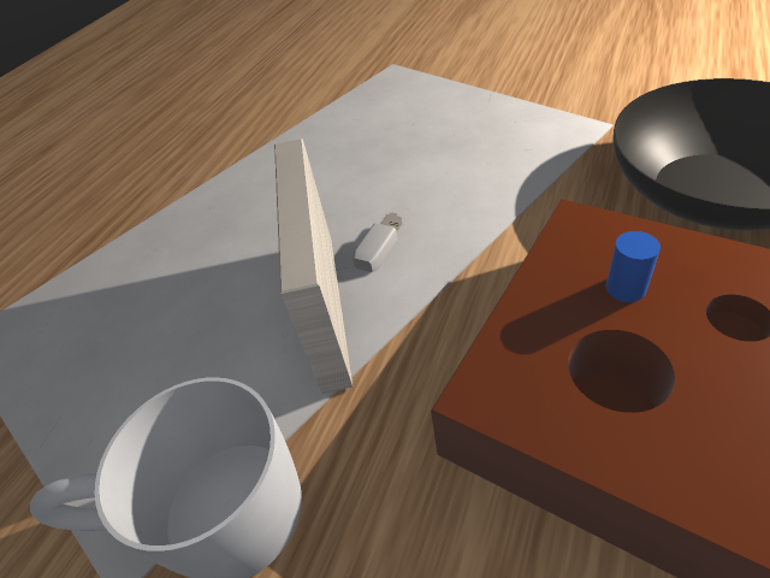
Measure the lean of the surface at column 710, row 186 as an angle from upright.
about 90 degrees
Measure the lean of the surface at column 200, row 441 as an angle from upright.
about 5 degrees
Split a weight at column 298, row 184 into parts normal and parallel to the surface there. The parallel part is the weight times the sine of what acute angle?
about 0 degrees
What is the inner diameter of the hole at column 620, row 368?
about 4 centimeters
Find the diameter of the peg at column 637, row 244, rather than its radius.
about 2 centimeters
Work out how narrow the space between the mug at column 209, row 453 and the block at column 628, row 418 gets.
about 7 centimeters
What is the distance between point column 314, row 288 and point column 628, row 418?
about 15 centimeters
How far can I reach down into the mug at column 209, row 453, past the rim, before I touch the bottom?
about 6 centimeters
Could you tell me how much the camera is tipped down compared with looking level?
about 46 degrees
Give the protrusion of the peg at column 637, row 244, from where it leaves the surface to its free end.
about 3 centimeters
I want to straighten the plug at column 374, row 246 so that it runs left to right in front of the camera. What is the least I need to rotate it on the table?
about 64 degrees
